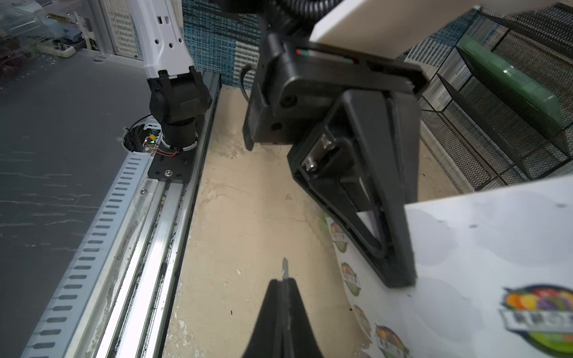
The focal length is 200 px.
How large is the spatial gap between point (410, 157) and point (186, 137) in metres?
0.406

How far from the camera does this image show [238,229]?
0.360 m

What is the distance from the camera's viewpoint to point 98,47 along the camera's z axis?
551 millimetres

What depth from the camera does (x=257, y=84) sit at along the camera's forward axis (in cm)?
9.9

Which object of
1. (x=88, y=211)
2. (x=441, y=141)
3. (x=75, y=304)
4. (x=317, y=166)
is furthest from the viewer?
(x=441, y=141)

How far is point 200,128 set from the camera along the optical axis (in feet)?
1.591

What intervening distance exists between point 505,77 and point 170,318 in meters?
0.724

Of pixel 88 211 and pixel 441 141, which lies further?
pixel 441 141

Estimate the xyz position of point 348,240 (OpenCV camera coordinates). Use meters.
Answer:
(0.035, 0.032, 0.117)

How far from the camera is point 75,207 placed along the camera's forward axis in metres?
0.307

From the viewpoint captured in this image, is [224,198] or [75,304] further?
[224,198]

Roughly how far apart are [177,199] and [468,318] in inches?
15.39

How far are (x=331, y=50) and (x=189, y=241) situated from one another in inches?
12.80

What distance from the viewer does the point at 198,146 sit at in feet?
1.468

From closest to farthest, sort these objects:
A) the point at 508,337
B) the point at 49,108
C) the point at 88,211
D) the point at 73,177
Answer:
the point at 508,337, the point at 88,211, the point at 73,177, the point at 49,108

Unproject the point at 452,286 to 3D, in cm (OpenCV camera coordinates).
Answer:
(6.1, 3.7, 7.7)

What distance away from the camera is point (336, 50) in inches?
3.88

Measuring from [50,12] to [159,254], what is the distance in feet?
2.737

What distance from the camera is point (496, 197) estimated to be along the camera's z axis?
0.234ft

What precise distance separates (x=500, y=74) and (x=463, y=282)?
1.934 feet

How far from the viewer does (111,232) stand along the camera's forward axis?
0.987 ft

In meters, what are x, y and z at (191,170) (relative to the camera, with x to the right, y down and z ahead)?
(-0.190, -0.016, 0.405)
